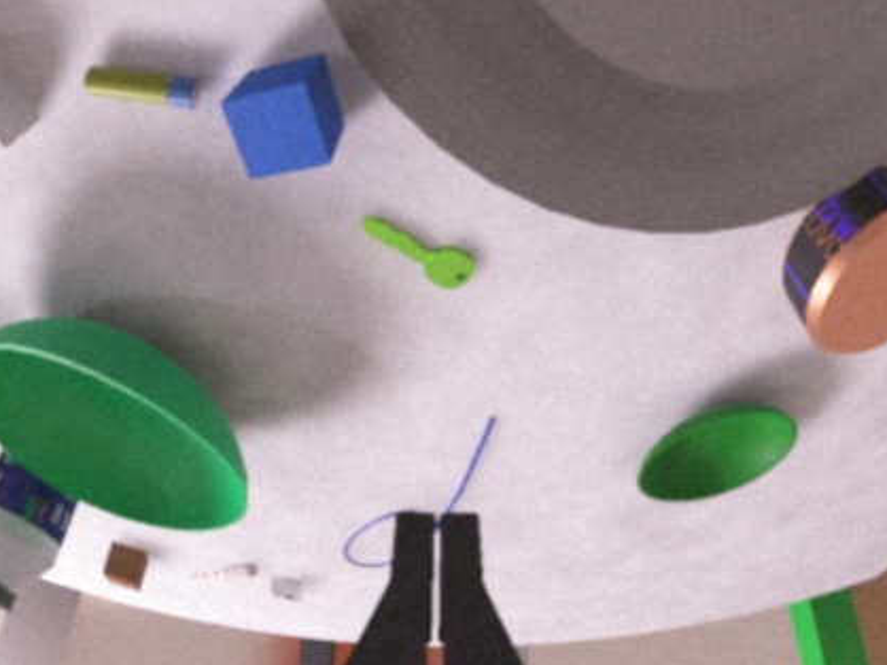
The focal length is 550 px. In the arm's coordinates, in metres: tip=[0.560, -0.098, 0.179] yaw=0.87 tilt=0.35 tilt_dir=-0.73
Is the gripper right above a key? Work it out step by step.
Key: pixel (436, 262)
Spot straight below the gripper: (444, 242)
Error right in the image ≈ -0.003 m
Error up in the image ≈ -0.007 m
Image right, in the arm's axes = (cos(yaw), sin(yaw)) = (cos(0.87), sin(0.87)) = (0.645, 0.764)
Image up, in the arm's axes = (-sin(yaw), cos(yaw)) = (-0.764, 0.645)
Move = error right × image right + error up × image up = -0.003 × (0.645, 0.764) + (-0.007) × (-0.764, 0.645) = (0.003, -0.007) m
New position = tip + move = (0.560, -0.098) + (0.003, -0.007) = (0.563, -0.105) m
Length of the move = √(0.003² + (-0.007)²) = 0.008 m
Lined up (within 0.02 m)? 0.008 < 0.02, so yes
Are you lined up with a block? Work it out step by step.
Block: pixel (285, 117)
Spot straight below the gripper: (444, 242)
Error right in the image ≈ -0.046 m
Error up in the image ≈ 0.065 m
Image right, in the arm's axes = (cos(yaw), sin(yaw)) = (cos(0.87), sin(0.87)) = (0.645, 0.764)
Image up, in the arm's axes = (-sin(yaw), cos(yaw)) = (-0.764, 0.645)
Move = error right × image right + error up × image up = -0.046 × (0.645, 0.764) + 0.065 × (-0.764, 0.645) = (-0.079, 0.007) m
New position = tip + move = (0.560, -0.098) + (-0.079, 0.007) = (0.481, -0.091) m
Length of the move = √((-0.079)² + 0.007²) = 0.079 m
Lined up (within 0.02 m)? 0.079 ≥ 0.02, so no
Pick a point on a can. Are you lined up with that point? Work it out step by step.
Can: pixel (868, 260)
Spot straight below the gripper: (444, 242)
Error right in the image ≈ 0.162 m
Error up in the image ≈ 0.025 m (measured in the arm's xy plane; from this camera angle, the point appears below the landing spot)
Image right, in the arm's axes = (cos(yaw), sin(yaw)) = (cos(0.87), sin(0.87)) = (0.645, 0.764)
Image up, in the arm's axes = (-sin(yaw), cos(yaw)) = (-0.764, 0.645)
Move = error right × image right + error up × image up = 0.162 × (0.645, 0.764) + 0.025 × (-0.764, 0.645) = (0.085, 0.140) m
New position = tip + move = (0.560, -0.098) + (0.085, 0.140) = (0.645, 0.042) m
Length of the move = √(0.085² + 0.140²) = 0.164 m
Lined up (within 0.02 m)? 0.164 ≥ 0.02, so no
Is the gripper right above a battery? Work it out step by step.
Battery: pixel (143, 86)
Spot straight below the gripper: (444, 242)
Error right in the image ≈ -0.101 m
Error up in the image ≈ 0.072 m
Image right, in the arm's axes = (cos(yaw), sin(yaw)) = (cos(0.87), sin(0.87)) = (0.645, 0.764)
Image up, in the arm's axes = (-sin(yaw), cos(yaw)) = (-0.764, 0.645)
Move = error right × image right + error up × image up = -0.101 × (0.645, 0.764) + 0.072 × (-0.764, 0.645) = (-0.120, -0.031) m
New position = tip + move = (0.560, -0.098) + (-0.120, -0.031) = (0.440, -0.129) m
Length of the move = √((-0.120)² + (-0.031)²) = 0.124 m
Lined up (within 0.02 m)? 0.124 ≥ 0.02, so no
